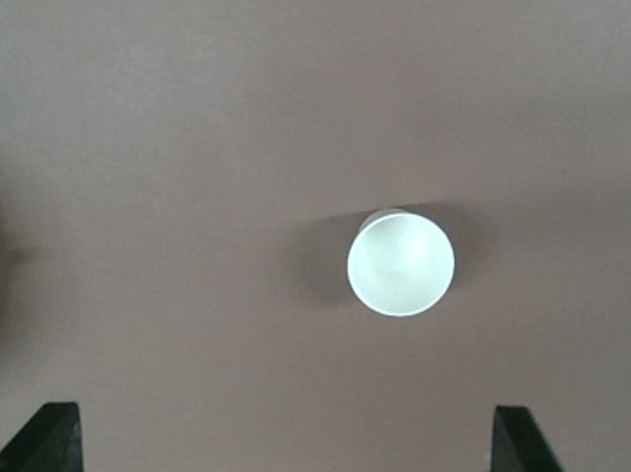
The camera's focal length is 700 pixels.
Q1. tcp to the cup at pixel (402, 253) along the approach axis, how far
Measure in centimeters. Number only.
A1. 37.3

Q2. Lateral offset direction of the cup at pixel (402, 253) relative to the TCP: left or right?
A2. right

